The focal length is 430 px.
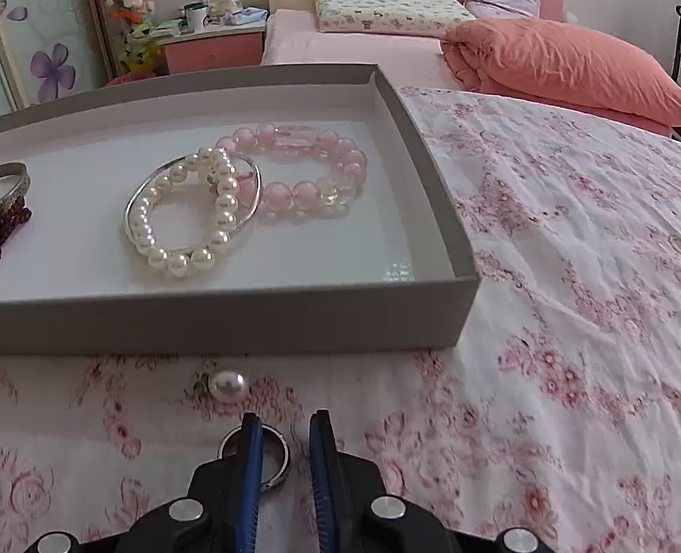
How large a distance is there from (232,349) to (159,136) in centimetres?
18.3

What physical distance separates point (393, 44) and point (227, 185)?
4.790ft

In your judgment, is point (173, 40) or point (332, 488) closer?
point (332, 488)

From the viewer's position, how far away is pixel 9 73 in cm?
107.7

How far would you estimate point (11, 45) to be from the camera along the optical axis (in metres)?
1.057

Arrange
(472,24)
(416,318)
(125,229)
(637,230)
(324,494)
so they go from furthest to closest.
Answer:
(472,24) → (637,230) → (125,229) → (416,318) → (324,494)

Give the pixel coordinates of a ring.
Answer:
(263, 459)

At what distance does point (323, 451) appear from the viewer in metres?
0.095

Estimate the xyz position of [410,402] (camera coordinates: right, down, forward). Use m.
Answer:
(0.023, 0.040, 0.134)

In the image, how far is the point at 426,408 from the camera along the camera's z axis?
5.21 inches

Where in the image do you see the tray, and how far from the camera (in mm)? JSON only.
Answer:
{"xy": [148, 323], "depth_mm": 124}

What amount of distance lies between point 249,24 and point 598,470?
1936mm

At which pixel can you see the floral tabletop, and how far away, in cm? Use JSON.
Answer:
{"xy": [602, 284], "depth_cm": 17.7}

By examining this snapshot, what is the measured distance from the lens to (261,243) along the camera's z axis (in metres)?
0.183

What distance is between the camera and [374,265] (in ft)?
0.575

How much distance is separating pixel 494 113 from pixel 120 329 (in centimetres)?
29.8

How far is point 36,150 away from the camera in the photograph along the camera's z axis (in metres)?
0.254

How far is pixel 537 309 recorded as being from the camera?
0.164m

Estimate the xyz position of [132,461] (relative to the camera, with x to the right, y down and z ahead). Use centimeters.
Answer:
(-6.3, 5.7, 11.3)

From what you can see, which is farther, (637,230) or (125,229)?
(637,230)
